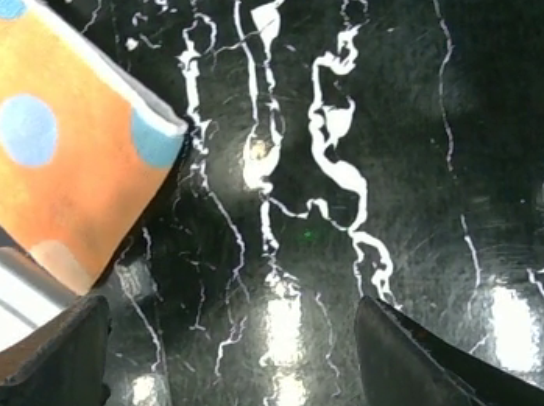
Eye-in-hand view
With the gripper as reference, the towel at <63, 148> sits to the left.
Along the tool axis, the towel at <63, 148> sits beyond the tool tip by 0.186 m.
